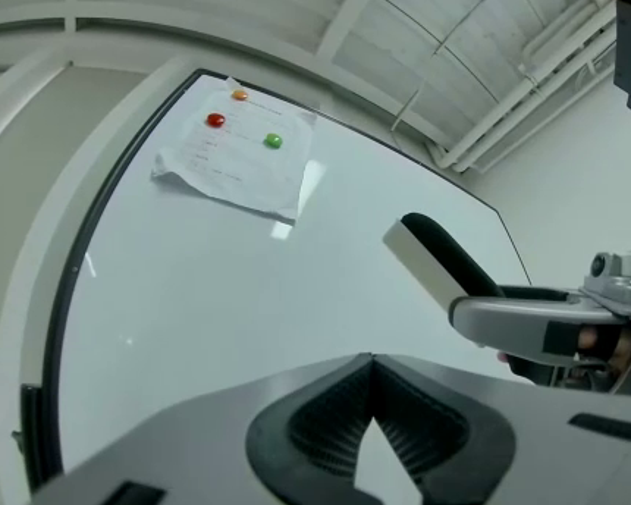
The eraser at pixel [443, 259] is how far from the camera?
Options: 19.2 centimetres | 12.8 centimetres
12.8 centimetres

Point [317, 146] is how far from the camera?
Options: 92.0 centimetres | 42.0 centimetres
42.0 centimetres

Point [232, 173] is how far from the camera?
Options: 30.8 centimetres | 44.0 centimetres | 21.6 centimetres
30.8 centimetres

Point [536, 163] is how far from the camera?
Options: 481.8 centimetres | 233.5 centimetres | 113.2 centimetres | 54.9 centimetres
113.2 centimetres

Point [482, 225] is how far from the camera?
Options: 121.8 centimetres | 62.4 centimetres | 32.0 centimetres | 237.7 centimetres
62.4 centimetres

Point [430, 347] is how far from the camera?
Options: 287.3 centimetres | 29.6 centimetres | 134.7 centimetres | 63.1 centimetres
29.6 centimetres

